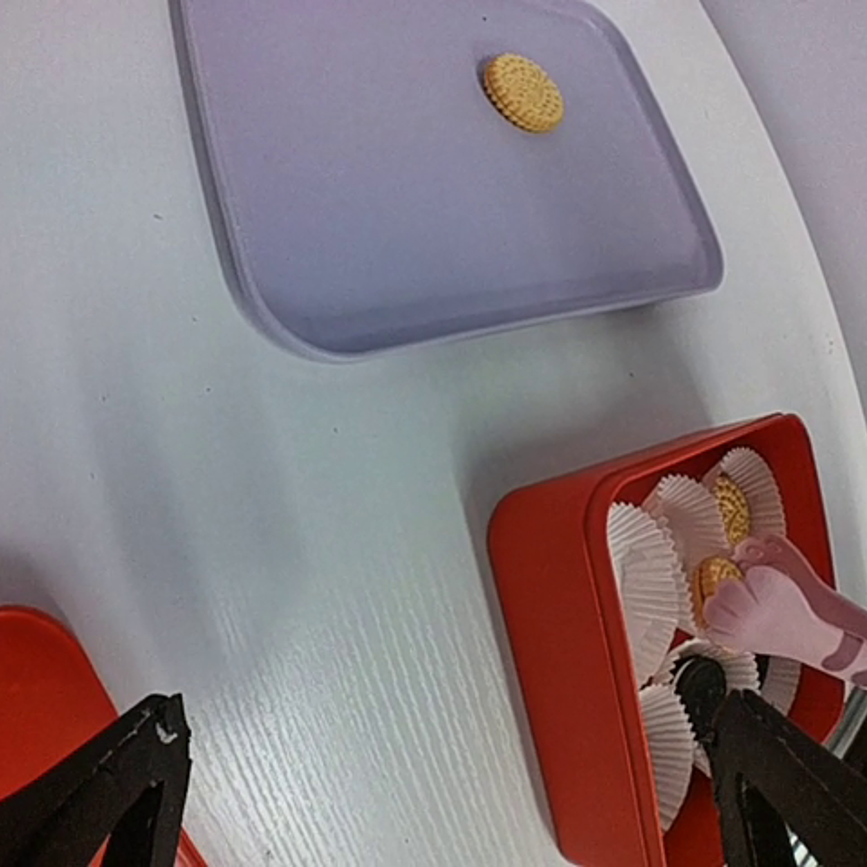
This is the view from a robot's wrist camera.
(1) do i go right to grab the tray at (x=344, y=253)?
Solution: No
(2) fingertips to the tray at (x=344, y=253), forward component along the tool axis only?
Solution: 16 cm
